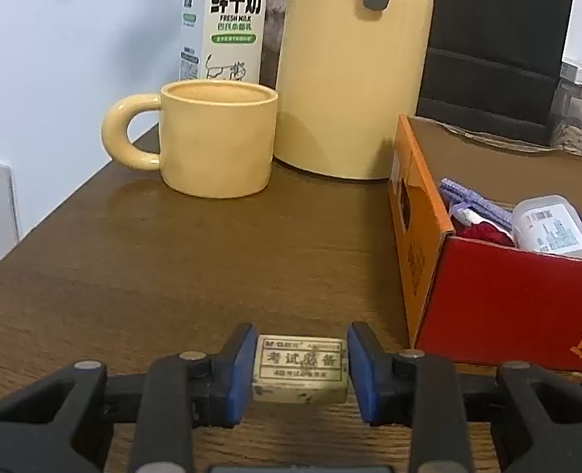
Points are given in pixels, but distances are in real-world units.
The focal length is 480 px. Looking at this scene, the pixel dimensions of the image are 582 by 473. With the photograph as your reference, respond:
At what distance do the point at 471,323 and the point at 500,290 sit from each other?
0.022 m

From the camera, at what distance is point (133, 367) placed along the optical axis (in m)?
0.204

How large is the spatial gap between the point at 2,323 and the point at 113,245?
3.77 inches

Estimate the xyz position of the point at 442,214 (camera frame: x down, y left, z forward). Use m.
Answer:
(-0.010, -0.069, 0.213)

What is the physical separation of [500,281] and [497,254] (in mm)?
15

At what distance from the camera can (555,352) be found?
216 mm

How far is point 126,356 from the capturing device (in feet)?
0.688

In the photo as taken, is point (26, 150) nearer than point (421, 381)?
No

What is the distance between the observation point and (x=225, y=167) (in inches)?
14.10

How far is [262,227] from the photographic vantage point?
338 mm

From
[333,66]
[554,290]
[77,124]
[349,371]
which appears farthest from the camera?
[77,124]

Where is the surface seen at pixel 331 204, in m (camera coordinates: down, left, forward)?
(-0.025, -0.032, 0.384)

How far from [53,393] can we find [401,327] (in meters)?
0.200

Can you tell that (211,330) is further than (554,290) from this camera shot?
Yes

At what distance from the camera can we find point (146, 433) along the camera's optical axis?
7.1 cm

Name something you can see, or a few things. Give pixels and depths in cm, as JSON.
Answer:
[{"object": "black paper bag", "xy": [494, 10], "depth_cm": 47.4}, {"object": "yellow mug", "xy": [216, 146], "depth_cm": 34.8}, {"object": "yellow thermos jug", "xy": [352, 42], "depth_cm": 37.4}, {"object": "milk carton", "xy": [229, 4], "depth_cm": 44.6}, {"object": "small beige eraser", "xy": [300, 375], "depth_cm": 13.1}]

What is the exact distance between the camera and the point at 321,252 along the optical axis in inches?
12.37

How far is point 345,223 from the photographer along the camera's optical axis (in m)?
0.358
